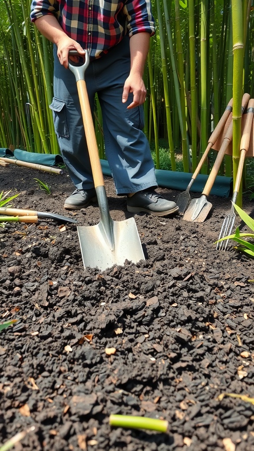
Could you check if the blue cargo pants is closer to the camera than 20 ft? Answer: yep
How far is the rolled tarp at (184,181) from the blue cargo pants at (113,119)? Answer: It comes to 2.1 ft.
Which of these is closer to the viewer: the rolled tarp at (184,181) or the d-grip handle at (87,117)? Answer: The d-grip handle sits closer.
Point (149,189) vs point (3,364): is the first one farther from the camera? Answer: yep
Give me the depth of the dark gray shoe at (150,204). Answer: 7.5 ft.
Next: point (102,361) or point (64,138), which is closer to the camera? Answer: Point (102,361) is nearer.
